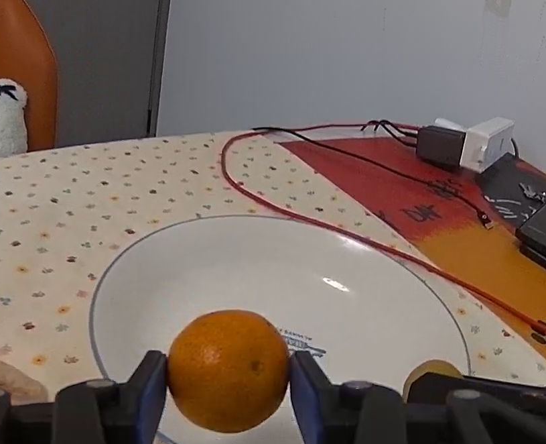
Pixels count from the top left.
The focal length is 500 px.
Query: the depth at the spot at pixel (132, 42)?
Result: 1834 mm
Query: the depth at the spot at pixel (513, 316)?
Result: 376 mm
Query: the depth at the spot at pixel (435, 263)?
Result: 426 mm
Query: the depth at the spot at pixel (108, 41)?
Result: 1777 mm
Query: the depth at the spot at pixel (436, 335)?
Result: 284 mm
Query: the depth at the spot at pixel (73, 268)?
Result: 325 mm
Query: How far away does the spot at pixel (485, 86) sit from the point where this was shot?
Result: 867 mm
